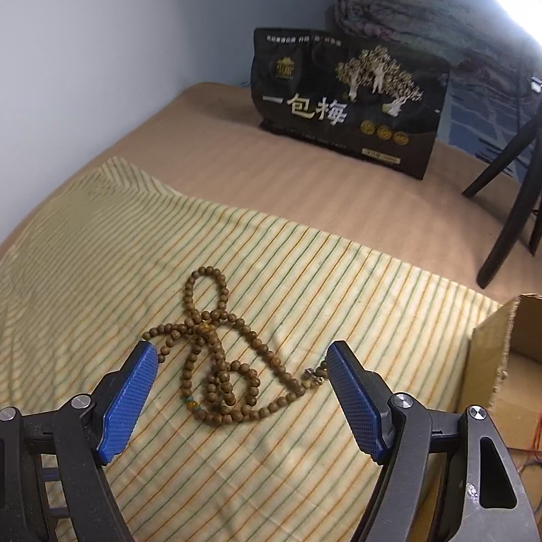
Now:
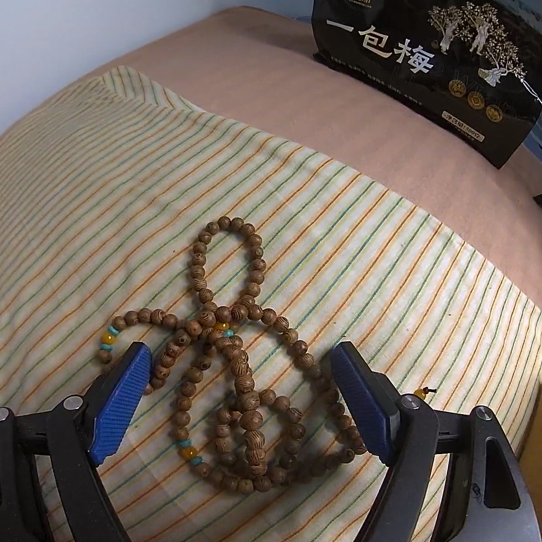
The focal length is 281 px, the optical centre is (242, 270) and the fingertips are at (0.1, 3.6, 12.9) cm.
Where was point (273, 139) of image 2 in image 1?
[228, 209]
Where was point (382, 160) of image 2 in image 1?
[308, 205]
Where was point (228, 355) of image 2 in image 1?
[211, 343]
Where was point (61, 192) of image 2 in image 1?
[93, 261]
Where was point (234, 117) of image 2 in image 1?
[202, 196]
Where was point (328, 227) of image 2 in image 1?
[267, 262]
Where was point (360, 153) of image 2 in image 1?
[291, 204]
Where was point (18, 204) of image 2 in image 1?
[59, 271]
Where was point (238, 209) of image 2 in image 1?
[210, 260]
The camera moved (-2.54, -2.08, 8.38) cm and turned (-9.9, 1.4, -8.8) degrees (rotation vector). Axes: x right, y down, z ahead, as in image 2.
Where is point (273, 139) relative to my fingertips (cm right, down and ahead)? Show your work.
In image 1: (228, 209)
Lens distortion: significant, but it mostly cancels in the depth
Without the rotation = (228, 209) rotated by (9.9, -1.4, 8.8) degrees = (234, 154)
Parallax in x = 234 - 273 = -39 px
Pixels from centre = 234 - 242 = -8 px
Depth = (focal length * move right - pixels from centre * move ahead) / parallax = (281 * (-2.54) - (-8) * 8.38) / (-39) = (-713.74 - (-67.04)) / (-39) = -646.7 / (-39) = 16.6 cm
Right of the camera ~ 2.0 cm
Down from the camera ~ -8.5 cm
From the fingertips = (right, down, depth) - fingertips = (2.0, -8.5, 16.6) - (0.1, 3.6, 12.9) = (1.9, -12.1, 3.7) cm
Is that point where the fingertips would close? no
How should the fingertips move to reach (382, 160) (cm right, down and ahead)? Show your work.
In image 1: (308, 205)
Lens distortion: too large to triangulate
Estimated depth ~ 16.1 cm
Right of the camera ~ 9.4 cm
Down from the camera ~ -7.4 cm
From the fingertips = (right, down, depth) - fingertips = (9.4, -7.4, 16.1) - (0.1, 3.6, 12.9) = (9.3, -11.0, 3.2) cm
Is that point where the fingertips would close? no
